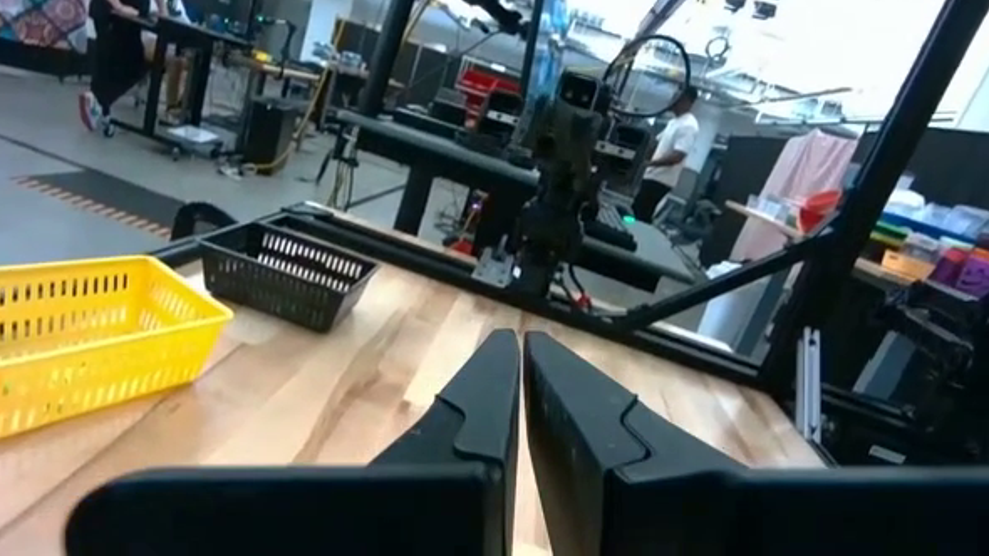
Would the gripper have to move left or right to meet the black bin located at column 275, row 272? left
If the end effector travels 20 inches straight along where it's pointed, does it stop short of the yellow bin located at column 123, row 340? no
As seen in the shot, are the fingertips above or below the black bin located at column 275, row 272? below
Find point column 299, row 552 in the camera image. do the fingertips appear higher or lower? higher
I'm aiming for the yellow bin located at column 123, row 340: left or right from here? left
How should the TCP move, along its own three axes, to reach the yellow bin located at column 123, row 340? left: 8.6 inches; down: 3.9 inches; forward: 7.3 inches
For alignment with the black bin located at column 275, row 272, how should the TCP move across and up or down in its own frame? left: 7.5 inches; down: 4.9 inches
